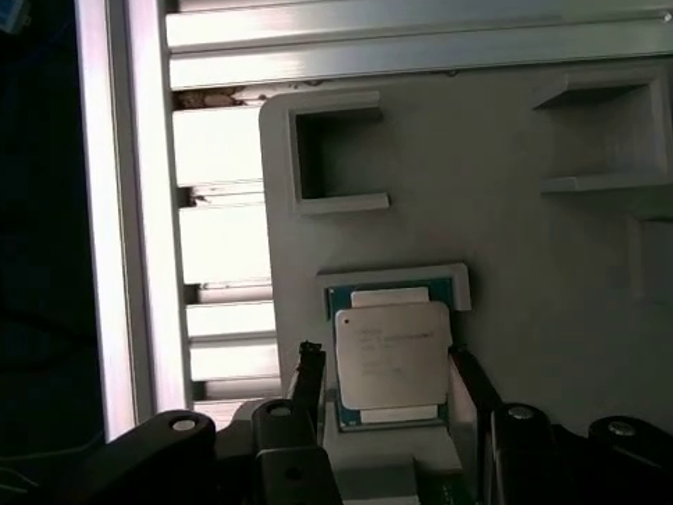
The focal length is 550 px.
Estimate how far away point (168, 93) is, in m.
0.227
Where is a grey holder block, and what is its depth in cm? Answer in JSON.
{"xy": [609, 134], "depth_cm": 21.0}
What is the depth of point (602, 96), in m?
0.196
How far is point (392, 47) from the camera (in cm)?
22.4
